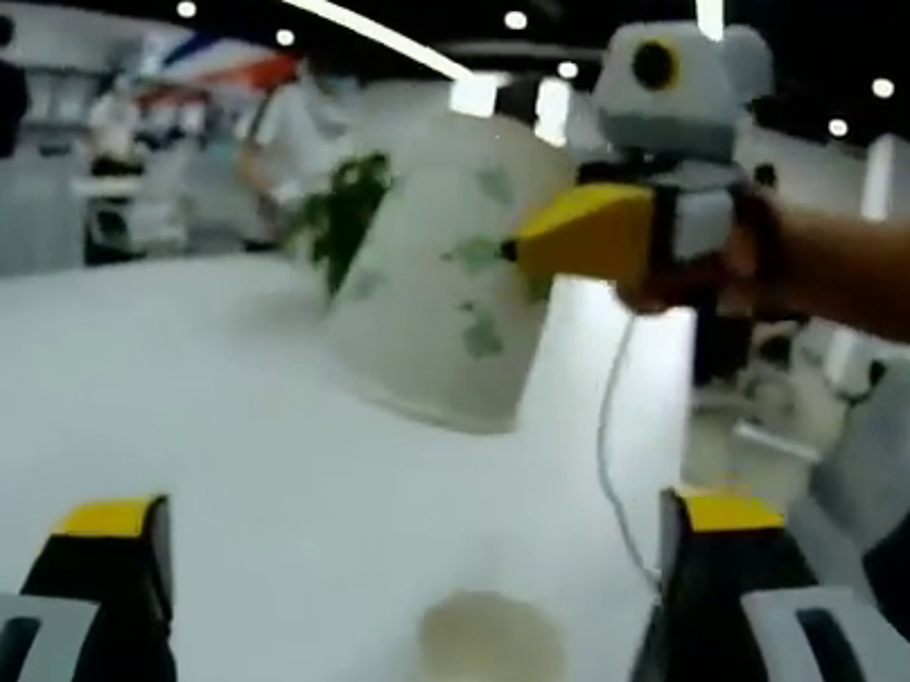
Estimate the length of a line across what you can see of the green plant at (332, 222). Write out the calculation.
Actual span ~ 23.4 cm
Endpoints: (313, 260), (368, 153)
Span in pixels = sqrt((368 - 313)**2 + (260 - 153)**2) = 120 px
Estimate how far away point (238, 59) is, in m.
5.085
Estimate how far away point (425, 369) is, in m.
0.124
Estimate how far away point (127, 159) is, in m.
3.492
